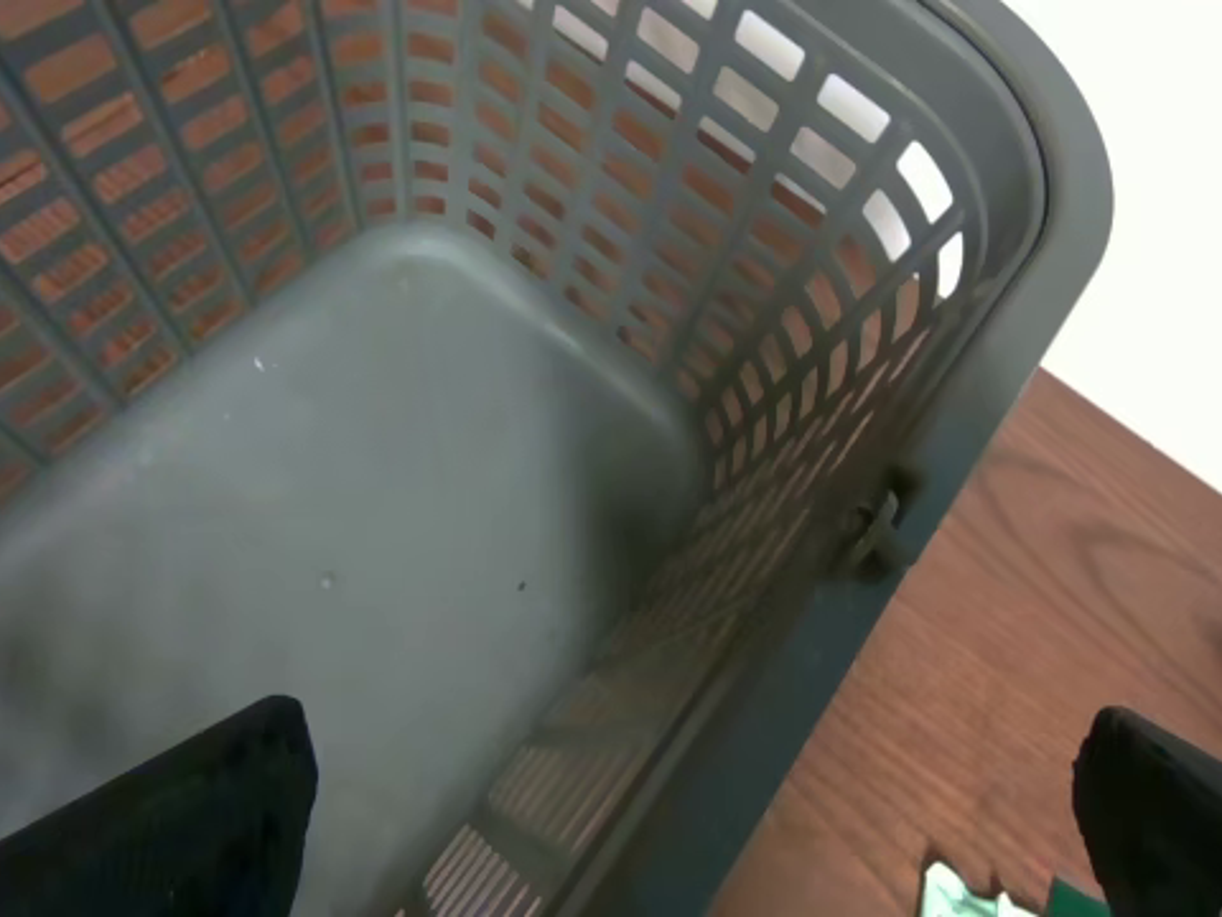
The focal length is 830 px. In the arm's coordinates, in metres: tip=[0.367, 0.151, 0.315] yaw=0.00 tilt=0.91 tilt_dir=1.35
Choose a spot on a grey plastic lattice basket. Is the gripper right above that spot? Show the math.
Grey plastic lattice basket: at (469, 329)
Where the gripper would land: (499, 811)
Offset right in the picture: about -0.044 m
Offset up in the picture: about 0.244 m
Picture right, in the arm's axes = (cos(yaw), sin(yaw)) = (cos(0.00), sin(0.00)) = (1.000, 0.000)
Picture up, in the arm's axes = (-sin(yaw), cos(yaw)) = (0.000, 1.000)
Move = offset right * picture right + offset up * picture up = -0.044 * (1.000, 0.000) + 0.244 * (0.000, 1.000) = (-0.044, 0.244) m
New position = tip + move = (0.367, 0.151) + (-0.044, 0.244) = (0.323, 0.395) m
Distance to move = sqrt((-0.044)^2 + 0.244^2) = 0.248 m
Lined up (within 0.02 m)? 0.248 >= 0.02, so no
